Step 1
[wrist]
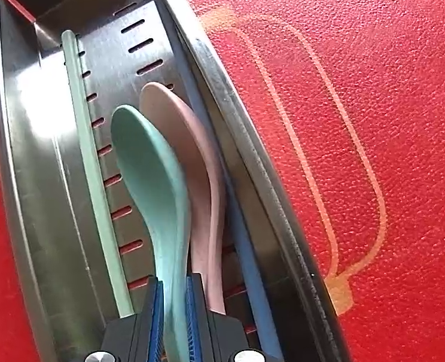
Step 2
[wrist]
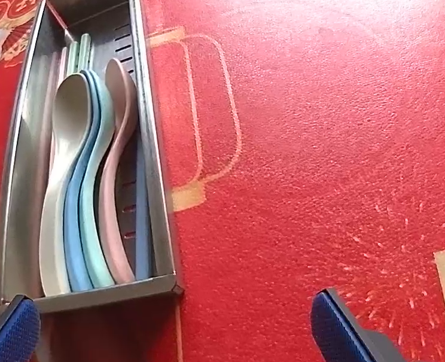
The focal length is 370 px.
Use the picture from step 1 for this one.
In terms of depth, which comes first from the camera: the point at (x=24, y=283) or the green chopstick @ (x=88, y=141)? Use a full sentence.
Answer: In the comparison between the point at (x=24, y=283) and the green chopstick @ (x=88, y=141), the closer to the camera is the point at (x=24, y=283).
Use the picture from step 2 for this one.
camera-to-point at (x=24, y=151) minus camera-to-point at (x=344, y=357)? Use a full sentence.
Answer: Seen from the camera, the point at (x=24, y=151) lies further off than the point at (x=344, y=357) by about 0.112m.
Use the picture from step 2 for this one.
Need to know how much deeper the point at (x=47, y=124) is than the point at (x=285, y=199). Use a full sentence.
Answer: Depth-wise, the point at (x=47, y=124) exceeds the point at (x=285, y=199) by 0.049m.
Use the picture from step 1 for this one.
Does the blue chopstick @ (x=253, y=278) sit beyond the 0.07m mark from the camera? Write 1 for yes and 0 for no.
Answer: 1
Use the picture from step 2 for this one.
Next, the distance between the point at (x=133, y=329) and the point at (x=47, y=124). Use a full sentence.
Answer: The distance from the point at (x=133, y=329) to the point at (x=47, y=124) is 0.156m.
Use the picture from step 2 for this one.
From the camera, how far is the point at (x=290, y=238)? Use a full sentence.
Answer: The point at (x=290, y=238) appears at a camera distance of 0.179m.
